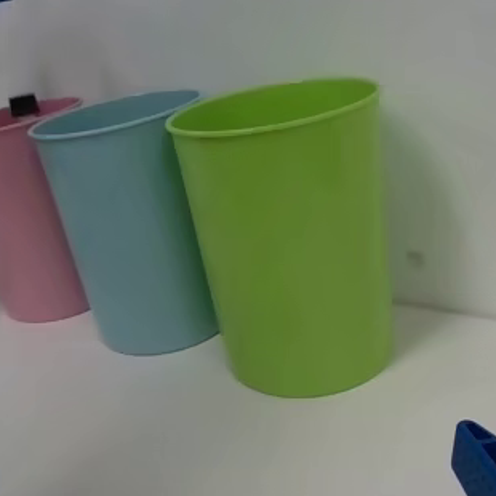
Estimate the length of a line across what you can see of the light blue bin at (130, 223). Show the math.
Actual span ≈ 26.0 cm
Edge pixels: (114, 101), (133, 353)
Span in the image = √((133 - 114)² + (353 - 101)²) = 253 px
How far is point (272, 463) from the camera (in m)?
0.45
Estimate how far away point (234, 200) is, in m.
0.44
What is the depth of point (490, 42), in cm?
46.3
